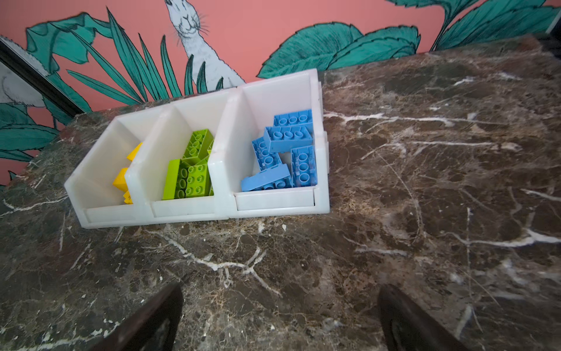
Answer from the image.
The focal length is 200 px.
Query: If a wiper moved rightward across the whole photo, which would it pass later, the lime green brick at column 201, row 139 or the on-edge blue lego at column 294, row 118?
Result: The on-edge blue lego
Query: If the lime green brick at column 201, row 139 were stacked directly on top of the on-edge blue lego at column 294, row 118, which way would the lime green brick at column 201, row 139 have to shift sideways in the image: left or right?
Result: Right
